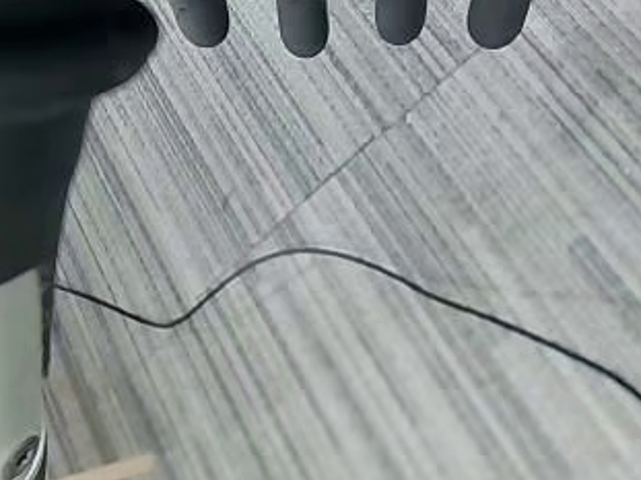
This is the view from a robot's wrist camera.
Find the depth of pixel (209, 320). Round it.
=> 82cm
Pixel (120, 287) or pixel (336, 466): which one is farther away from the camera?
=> Pixel (120, 287)
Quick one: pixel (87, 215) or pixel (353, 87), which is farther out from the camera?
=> Pixel (87, 215)
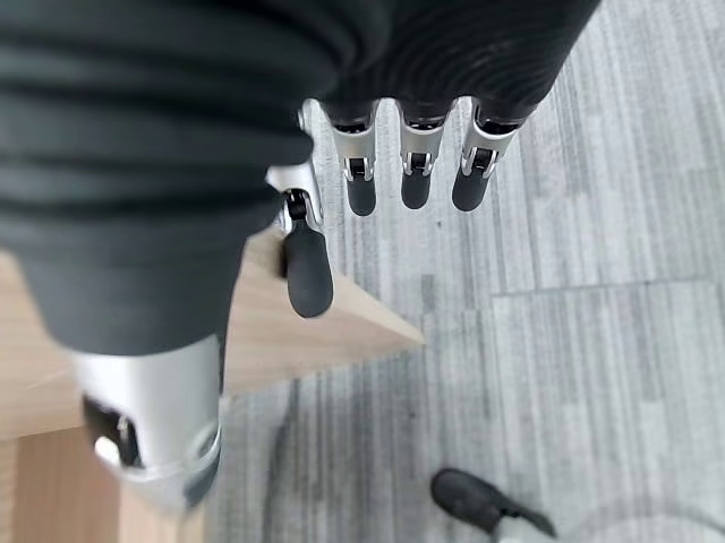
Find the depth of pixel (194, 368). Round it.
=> 8cm
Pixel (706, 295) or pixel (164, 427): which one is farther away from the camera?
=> Pixel (706, 295)
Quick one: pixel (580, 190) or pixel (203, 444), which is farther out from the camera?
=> Pixel (580, 190)
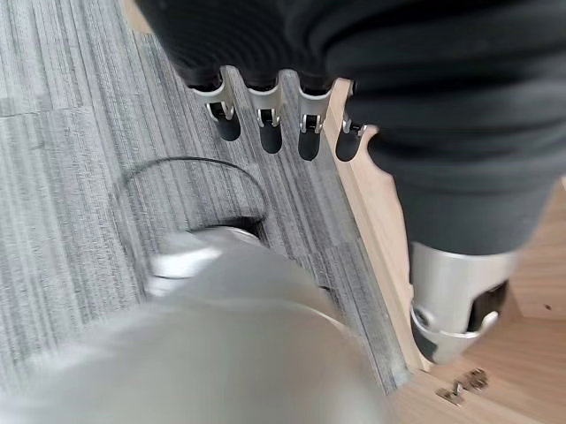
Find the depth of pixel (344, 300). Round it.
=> 67cm
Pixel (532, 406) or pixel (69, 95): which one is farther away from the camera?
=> Pixel (69, 95)
